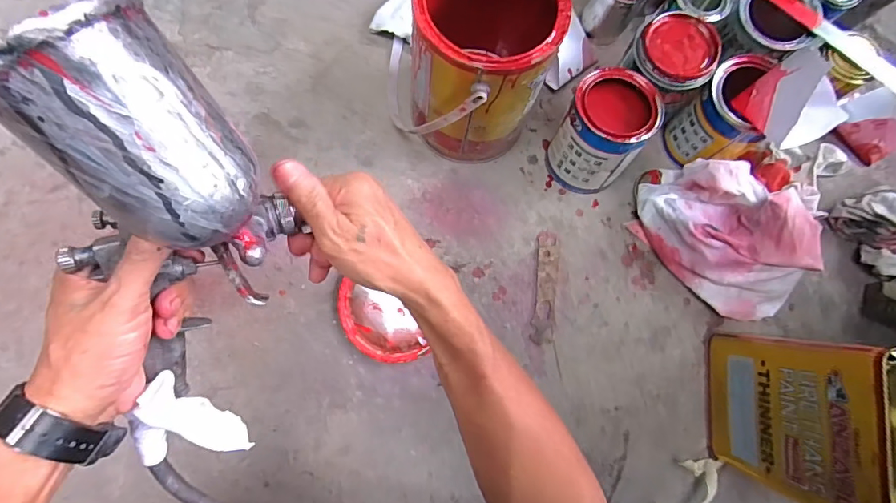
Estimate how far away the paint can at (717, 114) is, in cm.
60.9
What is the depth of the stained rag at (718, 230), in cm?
60.3
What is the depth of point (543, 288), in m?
0.62
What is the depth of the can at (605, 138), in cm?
59.8
